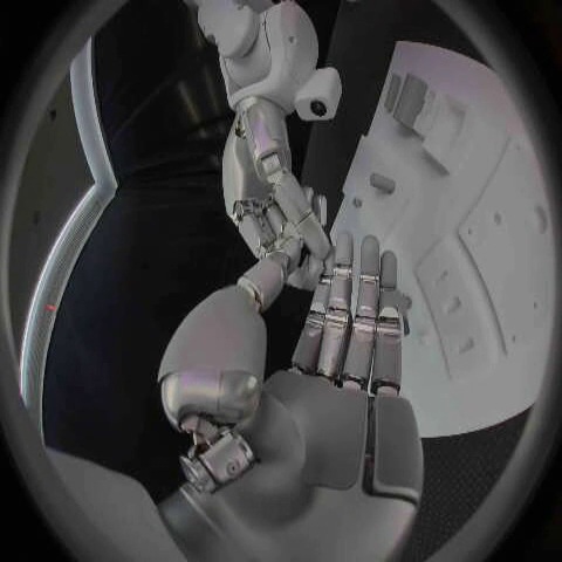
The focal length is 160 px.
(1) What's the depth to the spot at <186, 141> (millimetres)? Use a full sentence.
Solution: Relative to the camera, the spot at <186, 141> sits at a depth of 861 millimetres.
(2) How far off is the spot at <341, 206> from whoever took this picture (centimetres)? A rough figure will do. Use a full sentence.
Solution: Relative to the camera, the spot at <341, 206> sits at a depth of 34 centimetres.
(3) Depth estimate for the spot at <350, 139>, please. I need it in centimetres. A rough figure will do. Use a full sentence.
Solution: The range from the camera to the spot at <350, 139> is 28 centimetres.
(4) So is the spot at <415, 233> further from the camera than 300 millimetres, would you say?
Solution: no
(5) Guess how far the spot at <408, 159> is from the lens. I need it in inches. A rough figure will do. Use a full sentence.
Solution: The distance between the lens and the spot at <408, 159> is 6 inches.
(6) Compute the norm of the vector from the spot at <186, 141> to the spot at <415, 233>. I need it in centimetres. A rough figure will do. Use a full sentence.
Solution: As the crow flies, the spot at <186, 141> to the spot at <415, 233> is 137 centimetres.
